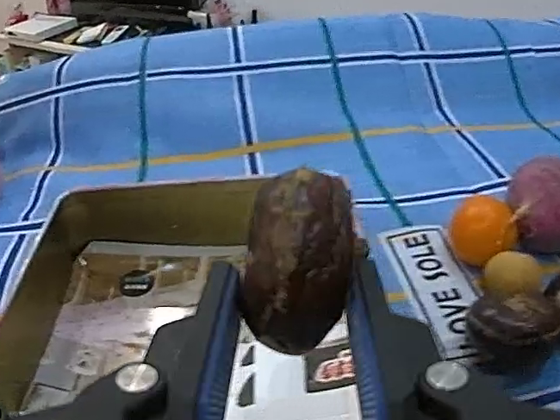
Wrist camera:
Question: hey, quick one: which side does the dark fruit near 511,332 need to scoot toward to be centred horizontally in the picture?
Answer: left

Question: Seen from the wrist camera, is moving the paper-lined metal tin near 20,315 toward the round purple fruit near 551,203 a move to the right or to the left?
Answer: right

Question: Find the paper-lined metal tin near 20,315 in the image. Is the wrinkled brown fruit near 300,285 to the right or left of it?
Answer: right

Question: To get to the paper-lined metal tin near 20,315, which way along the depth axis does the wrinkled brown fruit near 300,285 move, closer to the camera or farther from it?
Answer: farther

